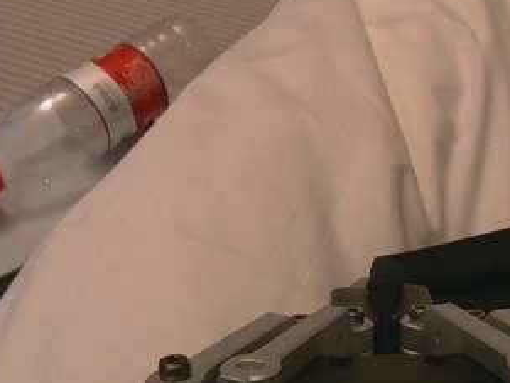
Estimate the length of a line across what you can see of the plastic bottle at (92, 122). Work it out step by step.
Physical size ~ 6.3 cm
Endpoints: (53, 80), (115, 147)
Size in pixels = sqrt((115 - 53)**2 + (147 - 80)**2) = 91 px
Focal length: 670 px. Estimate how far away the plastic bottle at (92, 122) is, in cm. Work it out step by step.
Depth = focal length * physical size / size in pixels = 670 * 6.3 / 91 = 46.4 cm
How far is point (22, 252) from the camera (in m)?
0.42
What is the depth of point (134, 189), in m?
0.24
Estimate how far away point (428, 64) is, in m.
0.34
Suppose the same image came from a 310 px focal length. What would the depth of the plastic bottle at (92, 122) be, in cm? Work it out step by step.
Depth = focal length * physical size / size in pixels = 310 * 6.3 / 91 = 21.5 cm
